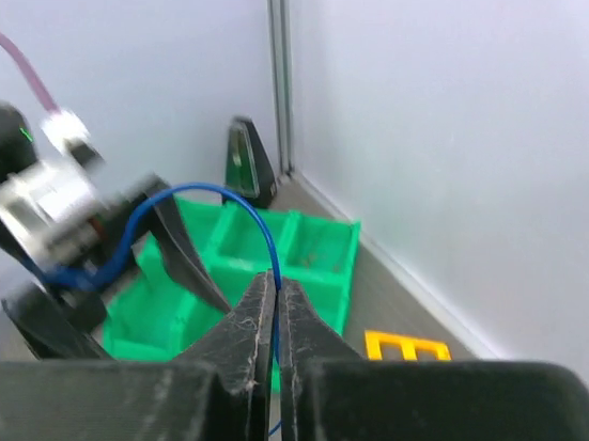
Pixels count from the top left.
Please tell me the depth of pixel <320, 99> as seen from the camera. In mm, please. About 888 mm.
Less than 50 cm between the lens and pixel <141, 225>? Yes.
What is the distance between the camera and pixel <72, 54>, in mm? About 719 mm.
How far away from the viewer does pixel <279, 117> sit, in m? About 1.008 m.
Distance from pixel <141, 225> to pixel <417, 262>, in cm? About 57.6 cm.
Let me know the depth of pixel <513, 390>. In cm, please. About 3.3 cm.
